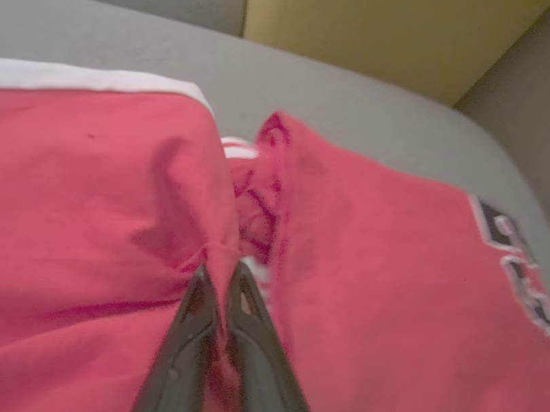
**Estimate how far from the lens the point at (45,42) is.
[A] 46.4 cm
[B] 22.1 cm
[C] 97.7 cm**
[B]

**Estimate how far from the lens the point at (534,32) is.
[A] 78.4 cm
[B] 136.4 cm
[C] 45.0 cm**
[C]

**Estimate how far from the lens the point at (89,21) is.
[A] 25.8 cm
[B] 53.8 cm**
[A]

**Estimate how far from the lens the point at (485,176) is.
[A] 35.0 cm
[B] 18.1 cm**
[A]

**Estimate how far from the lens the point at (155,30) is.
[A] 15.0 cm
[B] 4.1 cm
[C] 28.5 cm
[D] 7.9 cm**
[C]

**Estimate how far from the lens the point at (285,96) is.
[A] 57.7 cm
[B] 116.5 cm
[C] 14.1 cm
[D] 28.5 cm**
[D]

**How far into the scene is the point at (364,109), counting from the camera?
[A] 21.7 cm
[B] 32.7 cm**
[B]

